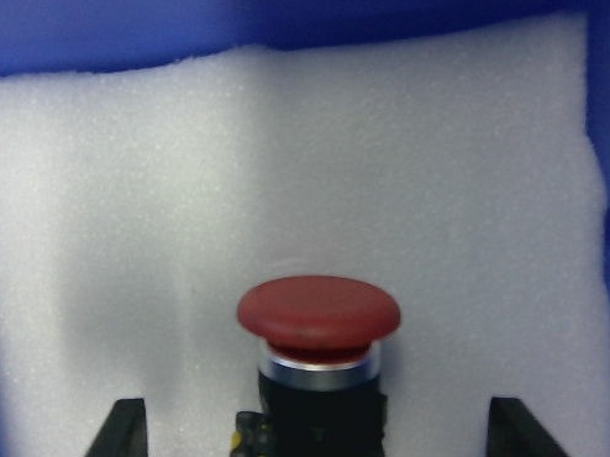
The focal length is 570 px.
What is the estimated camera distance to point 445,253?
0.16 metres

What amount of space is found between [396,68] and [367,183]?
0.03m

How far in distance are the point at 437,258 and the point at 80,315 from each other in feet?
0.32

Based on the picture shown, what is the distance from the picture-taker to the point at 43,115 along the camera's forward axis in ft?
0.48

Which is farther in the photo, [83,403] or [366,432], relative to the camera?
[83,403]

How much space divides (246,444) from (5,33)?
0.12 m

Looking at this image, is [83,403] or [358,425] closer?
[358,425]

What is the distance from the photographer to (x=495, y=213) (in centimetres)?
15.4

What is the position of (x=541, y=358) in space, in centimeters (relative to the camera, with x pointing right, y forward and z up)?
(6.4, 16.0, -3.5)

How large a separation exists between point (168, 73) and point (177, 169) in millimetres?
25

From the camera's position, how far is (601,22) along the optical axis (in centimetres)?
14.1

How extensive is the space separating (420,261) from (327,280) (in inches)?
1.05

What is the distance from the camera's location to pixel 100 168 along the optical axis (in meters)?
0.15

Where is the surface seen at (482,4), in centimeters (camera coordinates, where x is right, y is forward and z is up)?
(4.4, 14.3, 5.6)

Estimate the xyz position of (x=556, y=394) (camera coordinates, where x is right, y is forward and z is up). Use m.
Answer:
(0.069, 0.162, -0.045)

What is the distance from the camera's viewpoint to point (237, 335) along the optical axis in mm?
158

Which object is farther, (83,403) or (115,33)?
(83,403)

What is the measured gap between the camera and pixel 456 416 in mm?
163

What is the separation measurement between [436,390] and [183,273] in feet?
0.25

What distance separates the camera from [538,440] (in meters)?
0.13

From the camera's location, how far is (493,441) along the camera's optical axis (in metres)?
0.15
